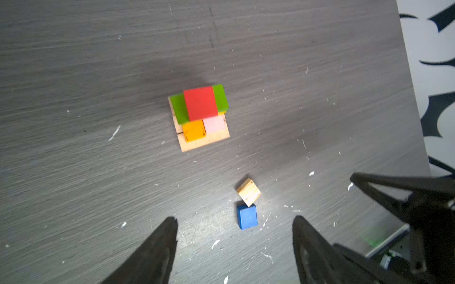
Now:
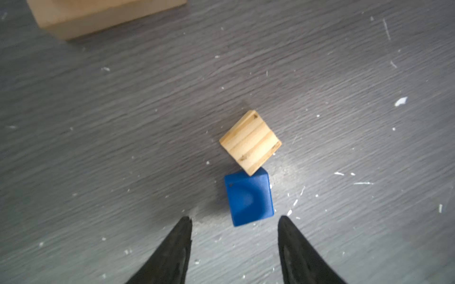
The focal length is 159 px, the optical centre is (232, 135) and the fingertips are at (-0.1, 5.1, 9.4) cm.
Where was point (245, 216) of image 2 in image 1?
[245, 225]
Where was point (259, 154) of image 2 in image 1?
[253, 197]
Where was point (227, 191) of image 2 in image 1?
[237, 214]
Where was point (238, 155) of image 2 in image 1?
[244, 198]
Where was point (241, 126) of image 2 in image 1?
[246, 185]
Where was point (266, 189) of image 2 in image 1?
[254, 212]
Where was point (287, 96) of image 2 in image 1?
[263, 171]
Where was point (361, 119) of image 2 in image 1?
[295, 181]
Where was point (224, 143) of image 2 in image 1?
[239, 193]
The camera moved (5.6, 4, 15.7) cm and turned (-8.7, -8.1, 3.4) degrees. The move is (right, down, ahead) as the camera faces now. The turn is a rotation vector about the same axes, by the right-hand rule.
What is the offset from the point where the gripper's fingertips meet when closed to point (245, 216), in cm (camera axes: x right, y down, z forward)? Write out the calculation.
In image 1: (245, 225)
Lens distortion: small
With the camera's turn undone = (245, 225) rotated by (8.7, 8.1, -3.4) degrees = (271, 196)
Parallax in x = 271 − 245 = 26 px
Pixels from centre = 271 − 232 = 39 px
Depth = (focal length × move right − pixels from centre × move ahead) / parallax = (159 × 5.6 − 39 × 15.7) / 26 = (890.4 − 612.3) / 26 = 278.1 / 26 = 10.7 cm
Right of the camera ≈ 0.8 cm
Down from the camera ≈ 5.1 cm
From the fingertips = (right, down, depth) − fingertips = (0.8, 5.1, 10.7) − (-0.1, 5.1, 9.4) = (0.9, 0.0, 1.3) cm
Between the fingers? maybe
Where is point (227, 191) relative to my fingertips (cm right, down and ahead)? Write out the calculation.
In image 1: (237, 214)
Lens distortion: small
With the camera's turn undone = (237, 214) rotated by (8.7, 8.1, -3.4) degrees = (263, 186)
Parallax in x = 263 − 227 = 36 px
Pixels from centre = 263 − 232 = 31 px
Depth = (focal length × move right − pixels from centre × move ahead) / parallax = (159 × 5.6 − 31 × 15.7) / 36 = (890.4 − 486.7) / 36 = 403.7 / 36 = 11.2 cm
Right of the camera ≈ -0.4 cm
Down from the camera ≈ 3.7 cm
From the fingertips = (right, down, depth) − fingertips = (-0.4, 3.7, 11.2) − (-0.1, 5.1, 9.4) = (-0.3, -1.4, 1.8) cm
Between the fingers? no
